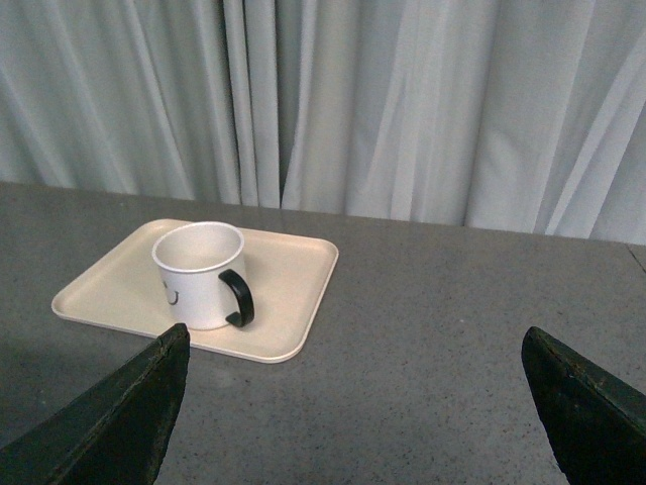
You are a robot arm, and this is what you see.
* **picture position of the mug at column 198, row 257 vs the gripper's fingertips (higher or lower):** higher
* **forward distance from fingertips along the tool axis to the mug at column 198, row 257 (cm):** 33.3
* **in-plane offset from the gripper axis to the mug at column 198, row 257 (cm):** 15.8 left and 18.1 down
